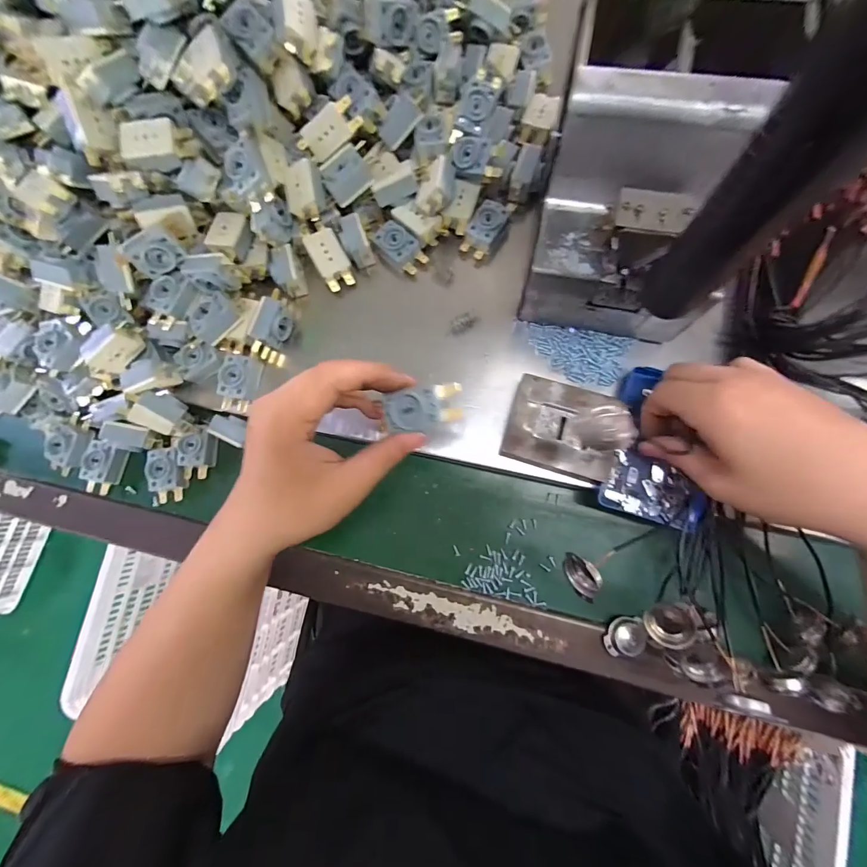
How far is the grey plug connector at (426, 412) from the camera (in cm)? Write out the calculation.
Edge pixels: (382, 418), (461, 410)
Actual size: about 4.8 cm
Apparent size = sqrt((461 - 382)^2 + (418 - 410)^2) = 79 px
Focal length: about 390 px
Depth = focal length * actual size / apparent size = 390 * 4.8 / 79 = 23.7 cm
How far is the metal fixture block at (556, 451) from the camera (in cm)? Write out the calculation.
Edge pixels: (505, 425), (615, 458)
Actual size: about 9.0 cm
Apparent size = sqrt((615 - 505)^2 + (458 - 425)^2) = 115 px
Depth = focal length * actual size / apparent size = 390 * 9.0 / 115 = 30.5 cm
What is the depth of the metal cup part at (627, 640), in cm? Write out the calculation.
Edge pixels: (602, 637), (648, 637)
Actual size: about 3.6 cm
Apparent size = 648 - 602 = 46 px
Depth = focal length * actual size / apparent size = 390 * 3.6 / 46 = 30.5 cm
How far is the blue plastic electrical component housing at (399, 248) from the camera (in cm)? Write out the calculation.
Edge pixels: (374, 232), (417, 272)
Actual size: about 5.2 cm
Apparent size = sqrt((417 - 374)^2 + (272 - 232)^2) = 59 px
Depth = focal length * actual size / apparent size = 390 * 5.2 / 59 = 34.4 cm
